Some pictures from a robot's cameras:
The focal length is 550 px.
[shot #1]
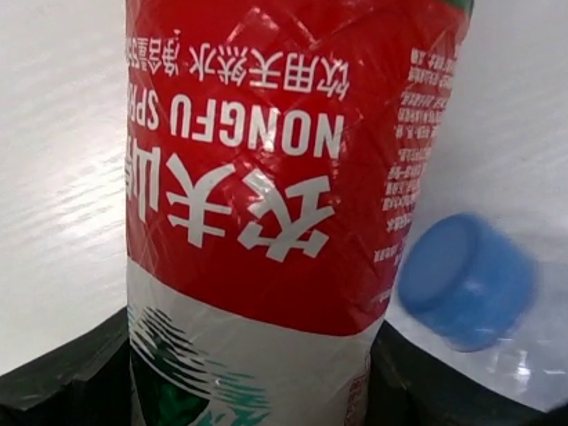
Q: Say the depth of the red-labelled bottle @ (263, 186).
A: 8.1cm
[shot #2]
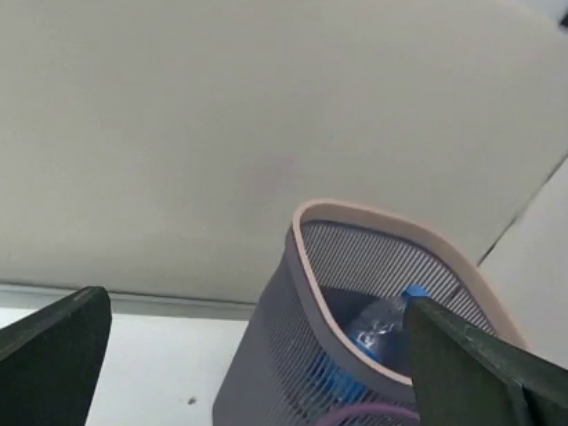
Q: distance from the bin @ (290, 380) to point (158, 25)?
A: 38.1cm
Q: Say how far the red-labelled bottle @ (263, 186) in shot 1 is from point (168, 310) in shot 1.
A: 2.8cm
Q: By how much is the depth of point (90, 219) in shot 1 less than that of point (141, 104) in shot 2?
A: 43.6cm
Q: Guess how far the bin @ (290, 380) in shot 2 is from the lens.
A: 48.7cm
